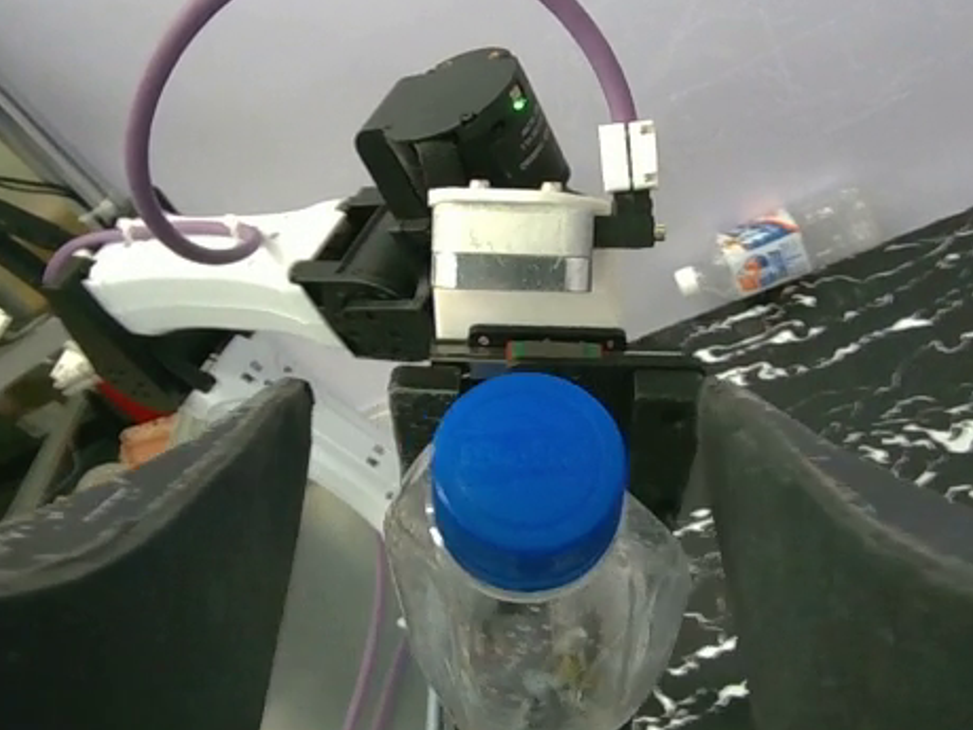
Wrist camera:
[request] If the white cap at 688,278 and the blue cap at 527,447 traded places in a tray, with the blue cap at 527,447 moving to where the white cap at 688,278 is, which way in the image would the blue cap at 527,447 move, right or left?
[reply] right
[request] Which edge should a side-to-side scan start from, left or right, if the white cap at 688,278 is meant to come after the blue cap at 527,447?
[reply] left
[request] Sliding a ruler held flat across the picture from its bottom edge upward, which of the blue cap at 527,447 or the white cap at 688,278 does the ruler reach first?
[reply] the blue cap
